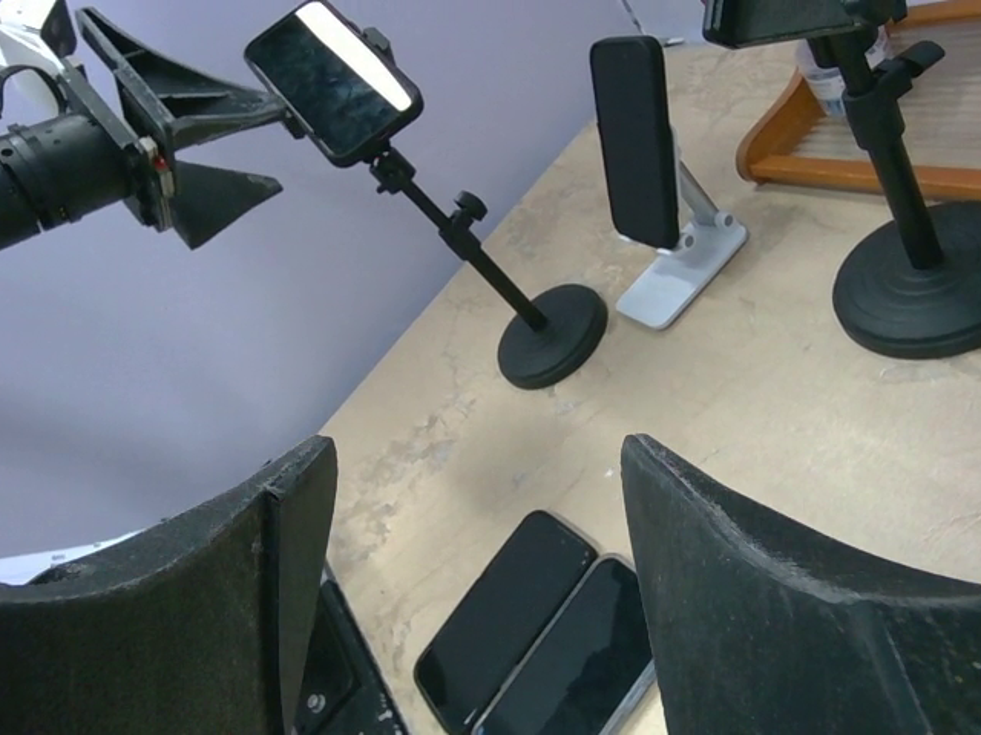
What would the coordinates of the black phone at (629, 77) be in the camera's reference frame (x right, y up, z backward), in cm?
9.9, 20.9, -45.9
